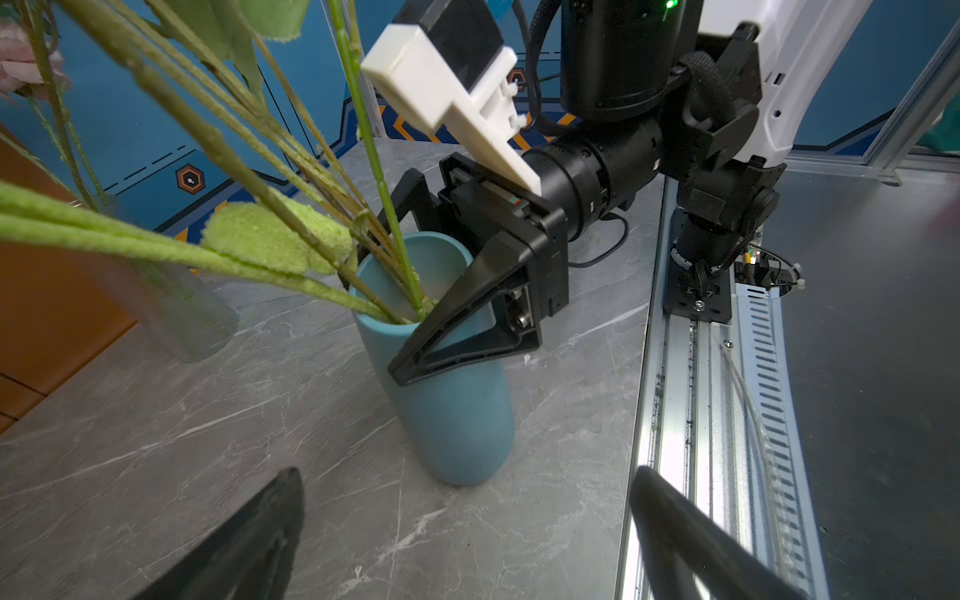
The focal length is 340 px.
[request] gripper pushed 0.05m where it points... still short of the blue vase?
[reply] Yes
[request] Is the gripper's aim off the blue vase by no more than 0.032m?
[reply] No
